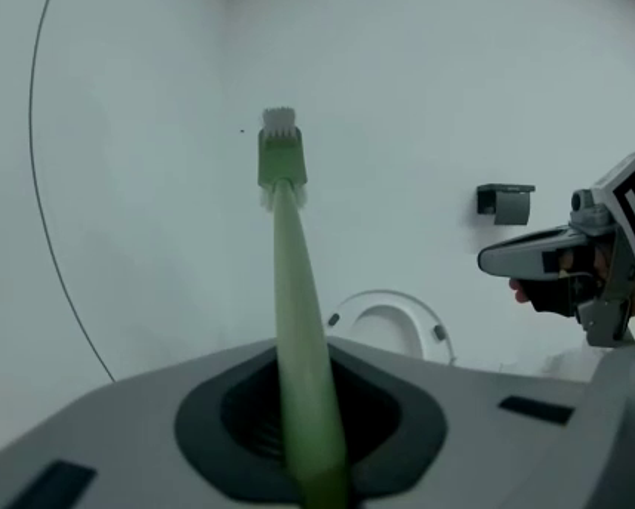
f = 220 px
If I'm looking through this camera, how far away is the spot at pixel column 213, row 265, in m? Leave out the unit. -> 0.832
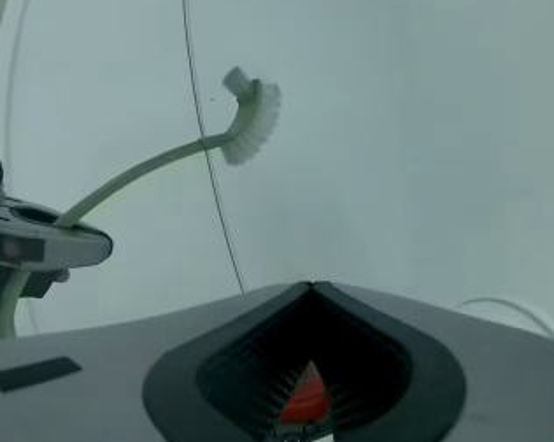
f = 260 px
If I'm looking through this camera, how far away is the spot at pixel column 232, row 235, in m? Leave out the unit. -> 0.848
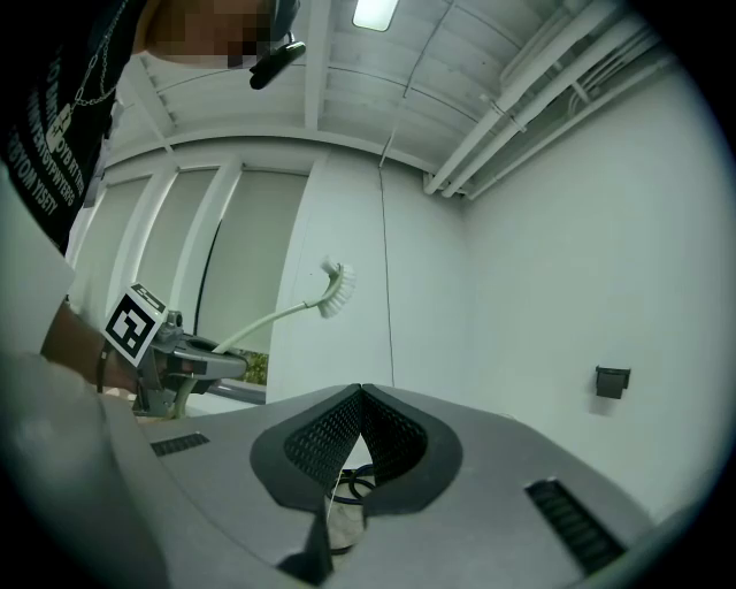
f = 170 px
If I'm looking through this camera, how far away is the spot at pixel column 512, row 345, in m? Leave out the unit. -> 0.960
